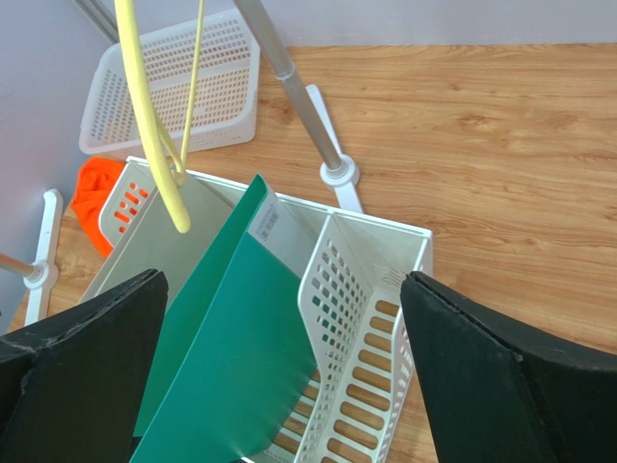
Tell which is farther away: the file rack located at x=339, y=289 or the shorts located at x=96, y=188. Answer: shorts
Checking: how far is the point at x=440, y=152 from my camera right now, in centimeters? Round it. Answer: 65
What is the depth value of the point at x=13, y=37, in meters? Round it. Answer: 0.72
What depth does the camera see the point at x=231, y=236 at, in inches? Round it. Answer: 12
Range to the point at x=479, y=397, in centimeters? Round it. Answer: 9
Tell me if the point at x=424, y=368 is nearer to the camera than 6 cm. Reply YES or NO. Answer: NO
